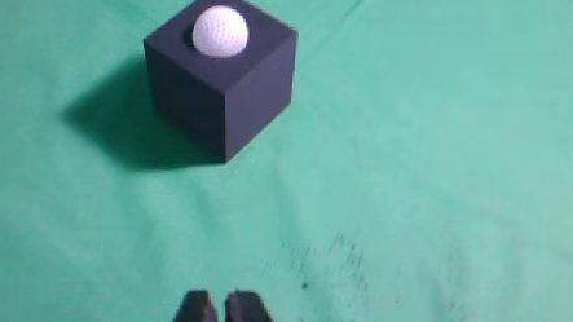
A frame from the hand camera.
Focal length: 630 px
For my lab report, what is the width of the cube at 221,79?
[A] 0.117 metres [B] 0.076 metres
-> [A]
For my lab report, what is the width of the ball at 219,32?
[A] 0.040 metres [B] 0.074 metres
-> [A]
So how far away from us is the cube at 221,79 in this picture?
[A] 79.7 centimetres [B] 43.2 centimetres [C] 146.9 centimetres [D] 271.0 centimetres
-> [B]
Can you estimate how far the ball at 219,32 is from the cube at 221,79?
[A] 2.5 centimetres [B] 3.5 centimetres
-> [B]
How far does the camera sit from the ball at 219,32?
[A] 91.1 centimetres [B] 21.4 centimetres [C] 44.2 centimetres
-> [C]
